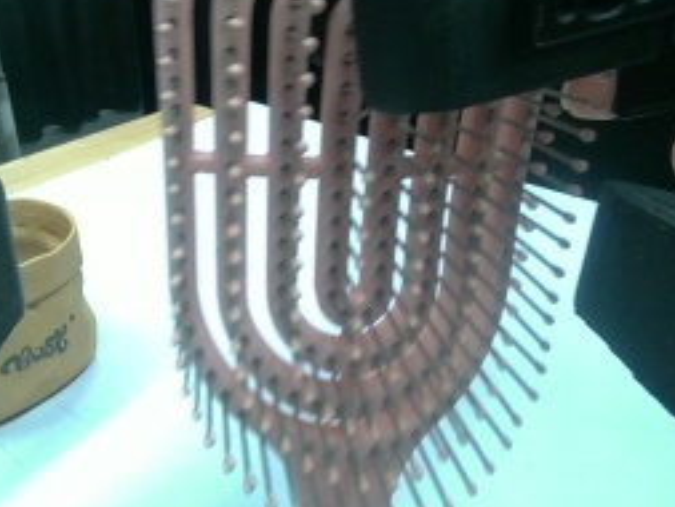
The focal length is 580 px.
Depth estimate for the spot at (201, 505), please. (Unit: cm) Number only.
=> 23.4
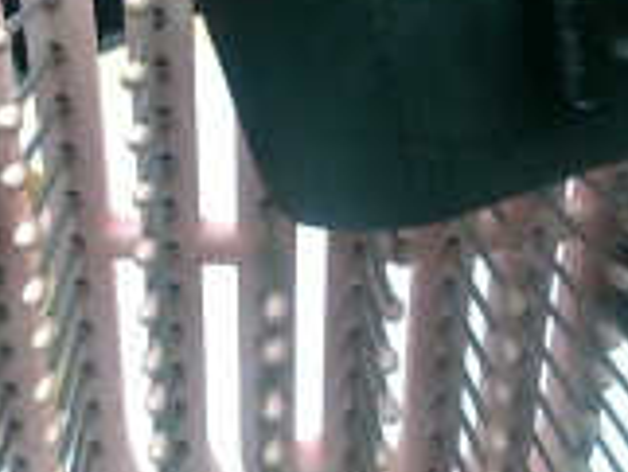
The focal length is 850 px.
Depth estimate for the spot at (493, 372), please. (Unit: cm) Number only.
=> 9.0
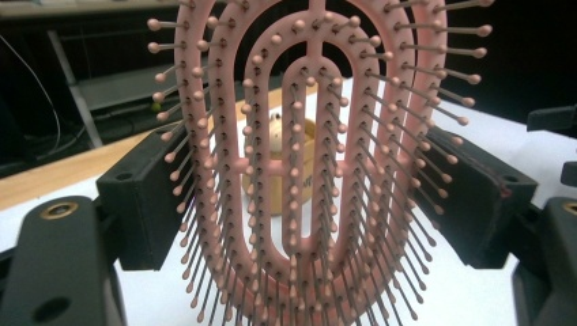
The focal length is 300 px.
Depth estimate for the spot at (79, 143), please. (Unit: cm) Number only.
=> 149.4
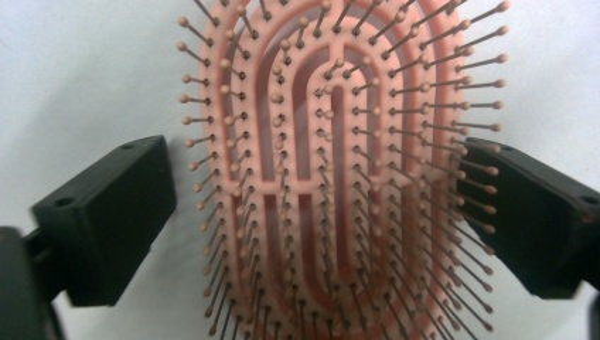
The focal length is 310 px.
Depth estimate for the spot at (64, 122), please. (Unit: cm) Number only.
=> 8.8
